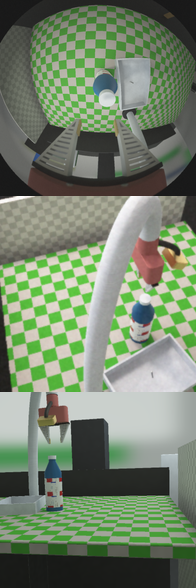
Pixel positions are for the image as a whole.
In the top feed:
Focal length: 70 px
- what is distance of the tray seen at (136, 76) to the camera
Options: 0.167 m | 0.288 m
- 0.288 m
- What's farther from the viewpoint: the spot at (109, 27) or the bottle seen at (104, 84)?
Options: the spot at (109, 27) | the bottle seen at (104, 84)
- the spot at (109, 27)
- Depth reading at the spot at (98, 122)?
Options: 1.402 m | 0.449 m | 0.793 m | 2.478 m
- 0.449 m
- distance from camera to the spot at (66, 36)?
Options: 0.209 m | 0.046 m | 0.076 m | 0.126 m
- 0.209 m
- Which one is more distant from the lens: the spot at (73, 57) or the spot at (83, 109)?
Options: the spot at (83, 109) | the spot at (73, 57)
- the spot at (83, 109)
- Need depth of the spot at (95, 44) from the camera.
Options: 0.428 m | 0.233 m | 0.127 m | 0.784 m
- 0.233 m
- Guess how far the spot at (27, 128) is from the lens.
Options: 0.553 m | 0.278 m
- 0.278 m
